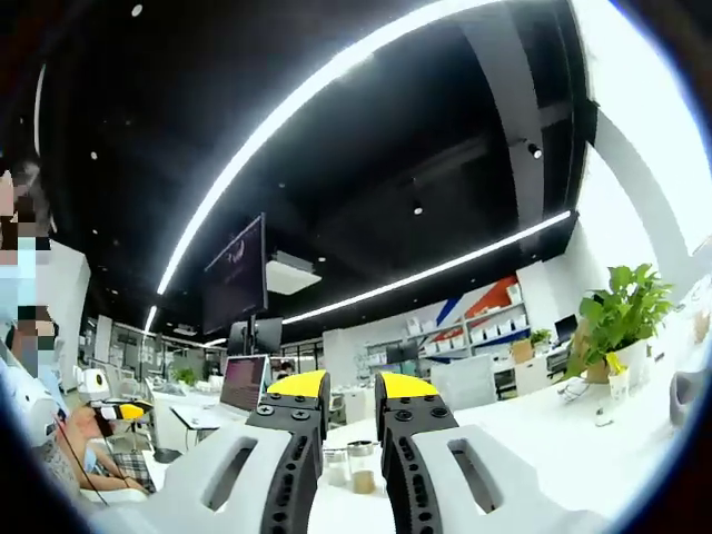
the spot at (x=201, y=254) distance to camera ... 3.38 metres
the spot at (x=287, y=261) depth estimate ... 3.30 metres
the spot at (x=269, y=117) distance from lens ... 1.32 metres
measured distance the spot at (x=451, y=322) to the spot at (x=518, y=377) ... 3.17 metres
